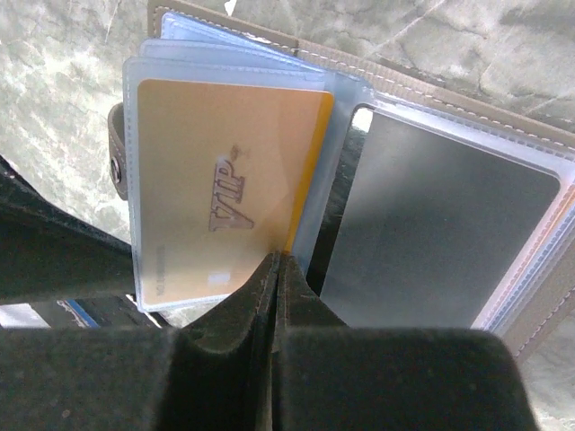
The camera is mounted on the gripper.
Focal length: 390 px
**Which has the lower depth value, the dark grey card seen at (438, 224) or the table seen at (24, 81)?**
The dark grey card.

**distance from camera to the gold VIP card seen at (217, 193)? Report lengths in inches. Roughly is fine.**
Around 5 in.

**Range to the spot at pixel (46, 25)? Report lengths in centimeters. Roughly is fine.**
Around 18 cm.

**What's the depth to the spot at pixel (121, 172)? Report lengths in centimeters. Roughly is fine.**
Around 14 cm.

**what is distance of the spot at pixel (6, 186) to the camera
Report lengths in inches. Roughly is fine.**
Around 4 in.

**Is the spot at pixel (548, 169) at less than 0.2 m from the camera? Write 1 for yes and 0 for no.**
1

